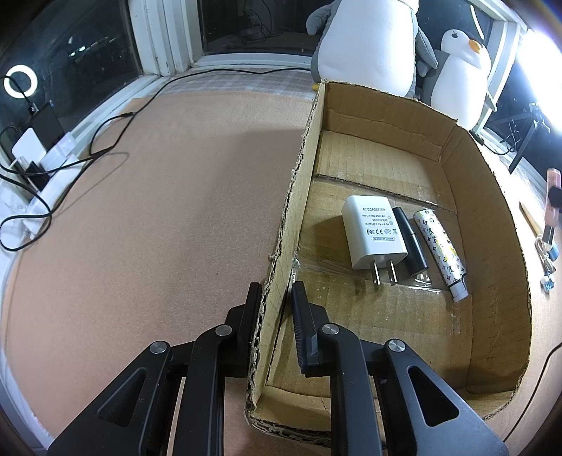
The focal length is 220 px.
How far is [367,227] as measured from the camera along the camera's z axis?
13.0 centimetres

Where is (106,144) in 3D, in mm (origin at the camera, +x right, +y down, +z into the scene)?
(-260, -135, 230)

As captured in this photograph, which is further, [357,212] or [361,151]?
[361,151]

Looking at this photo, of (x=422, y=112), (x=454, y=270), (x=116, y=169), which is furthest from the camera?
(x=116, y=169)

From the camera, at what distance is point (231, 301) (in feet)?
0.434

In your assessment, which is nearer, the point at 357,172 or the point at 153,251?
the point at 153,251

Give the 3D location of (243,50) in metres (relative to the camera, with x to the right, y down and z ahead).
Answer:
(-0.080, -0.427, 0.366)

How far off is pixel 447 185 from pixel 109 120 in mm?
505

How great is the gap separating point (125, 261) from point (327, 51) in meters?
0.376

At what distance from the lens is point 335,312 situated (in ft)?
0.406

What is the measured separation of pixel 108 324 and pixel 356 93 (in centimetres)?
30.6

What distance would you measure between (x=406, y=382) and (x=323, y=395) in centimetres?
7.1

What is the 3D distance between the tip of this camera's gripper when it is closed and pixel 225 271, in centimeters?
3.9

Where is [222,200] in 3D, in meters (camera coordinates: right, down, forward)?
(-0.046, -0.027, 0.172)

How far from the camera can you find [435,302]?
0.121 m

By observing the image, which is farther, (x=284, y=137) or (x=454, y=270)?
(x=284, y=137)

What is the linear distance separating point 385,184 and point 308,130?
0.096m

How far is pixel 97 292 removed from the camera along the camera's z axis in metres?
0.128

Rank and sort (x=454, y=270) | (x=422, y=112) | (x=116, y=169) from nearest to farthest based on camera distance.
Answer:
(x=454, y=270), (x=422, y=112), (x=116, y=169)

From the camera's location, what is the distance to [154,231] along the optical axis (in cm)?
15.8

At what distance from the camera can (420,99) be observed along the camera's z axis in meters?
0.298

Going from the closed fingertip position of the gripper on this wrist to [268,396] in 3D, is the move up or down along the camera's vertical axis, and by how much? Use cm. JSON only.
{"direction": "down", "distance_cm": 5.4}

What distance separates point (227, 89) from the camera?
0.297 meters

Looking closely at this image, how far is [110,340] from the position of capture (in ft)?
0.362

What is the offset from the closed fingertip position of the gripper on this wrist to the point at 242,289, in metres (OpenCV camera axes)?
(-0.023, 0.002, 0.006)

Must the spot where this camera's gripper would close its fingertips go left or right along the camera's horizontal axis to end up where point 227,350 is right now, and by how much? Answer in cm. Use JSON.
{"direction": "left", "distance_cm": 1.9}

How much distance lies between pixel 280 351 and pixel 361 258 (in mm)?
74
